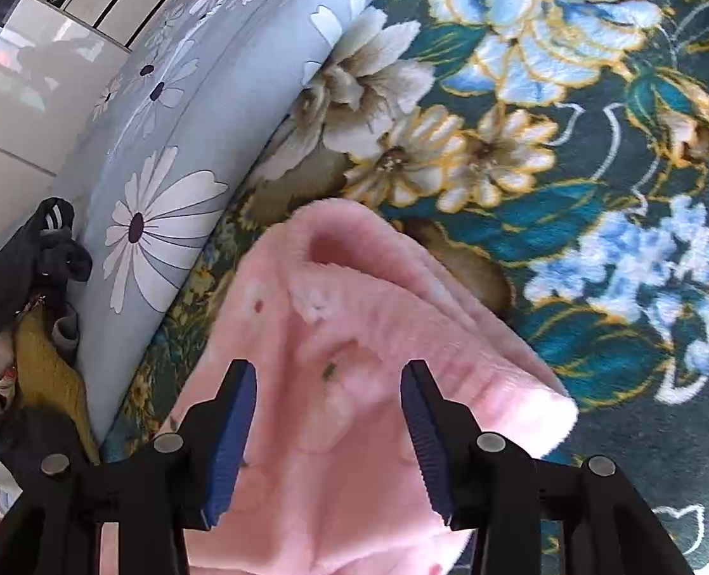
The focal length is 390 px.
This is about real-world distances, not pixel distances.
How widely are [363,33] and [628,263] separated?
310 mm

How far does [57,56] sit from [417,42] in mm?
1503

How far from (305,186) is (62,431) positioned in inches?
16.48

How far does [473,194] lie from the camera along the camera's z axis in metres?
0.220

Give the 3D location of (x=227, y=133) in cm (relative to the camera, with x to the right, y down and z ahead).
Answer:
(-11.5, -14.1, 32.4)

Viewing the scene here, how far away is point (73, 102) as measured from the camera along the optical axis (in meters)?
1.103

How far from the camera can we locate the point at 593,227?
0.173m

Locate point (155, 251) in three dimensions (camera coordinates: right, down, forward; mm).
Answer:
(-192, -34, 341)

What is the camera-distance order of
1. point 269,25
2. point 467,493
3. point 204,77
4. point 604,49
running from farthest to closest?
point 204,77, point 269,25, point 604,49, point 467,493

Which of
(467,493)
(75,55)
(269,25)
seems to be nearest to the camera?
(467,493)

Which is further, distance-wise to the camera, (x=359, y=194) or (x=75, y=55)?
(x=75, y=55)

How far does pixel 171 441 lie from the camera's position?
2.90 inches

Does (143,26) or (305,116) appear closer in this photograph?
(305,116)

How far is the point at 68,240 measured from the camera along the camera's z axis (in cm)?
47.7

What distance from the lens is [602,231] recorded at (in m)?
0.170

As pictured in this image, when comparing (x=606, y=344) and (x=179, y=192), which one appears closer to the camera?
(x=606, y=344)

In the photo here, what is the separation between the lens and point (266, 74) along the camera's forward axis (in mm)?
312

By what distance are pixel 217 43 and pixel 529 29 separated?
14.02 inches

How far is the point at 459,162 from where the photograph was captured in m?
0.230

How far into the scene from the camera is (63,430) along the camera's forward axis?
36.0 cm

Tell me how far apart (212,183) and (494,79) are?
0.838 feet

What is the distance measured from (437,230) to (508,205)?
46mm

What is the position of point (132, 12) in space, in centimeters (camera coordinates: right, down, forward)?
(-86.5, -109.3, 107.0)
